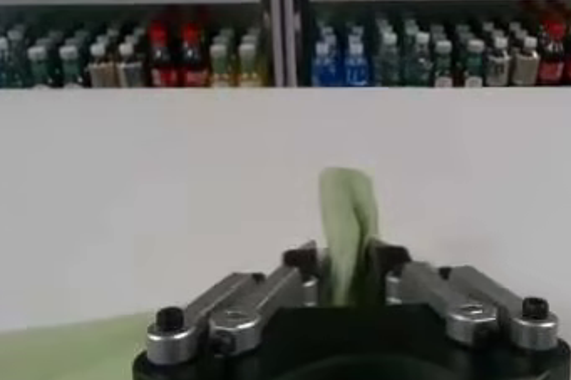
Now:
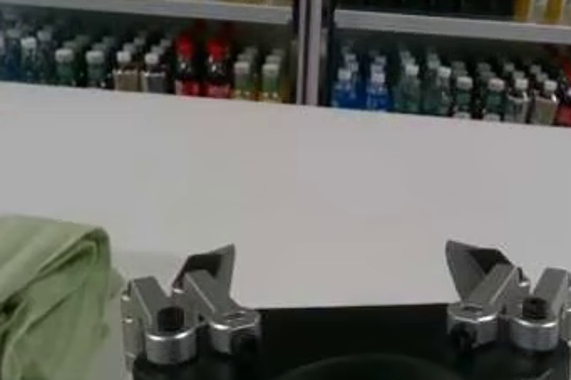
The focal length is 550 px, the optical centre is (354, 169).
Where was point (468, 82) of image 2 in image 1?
[447, 46]
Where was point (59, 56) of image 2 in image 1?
[32, 54]
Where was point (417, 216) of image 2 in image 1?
[379, 192]
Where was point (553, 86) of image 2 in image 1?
[533, 42]
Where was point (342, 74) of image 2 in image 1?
[320, 48]
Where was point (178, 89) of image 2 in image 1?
[156, 78]
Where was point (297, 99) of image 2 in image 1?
[276, 79]
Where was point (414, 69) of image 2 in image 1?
[392, 37]
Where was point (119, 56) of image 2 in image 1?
[93, 49]
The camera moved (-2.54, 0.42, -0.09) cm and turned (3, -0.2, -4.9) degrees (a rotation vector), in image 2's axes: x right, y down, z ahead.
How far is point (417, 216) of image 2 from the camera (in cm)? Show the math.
In image 1: (379, 192)
Lens distortion: small
Without the rotation = (379, 192) rotated by (-3, 0.2, 4.9) degrees = (378, 223)
Parallax in x = 378 - 417 = -39 px
Pixels from centre = 378 - 354 = 24 px
Depth = (focal length * move right - pixels from centre * move ahead) / parallax = (550 * (-2.54) - 24 * (-0.09)) / (-39) = (-1397 - (-2.16)) / (-39) = -1394.84 / (-39) = 35.8 cm
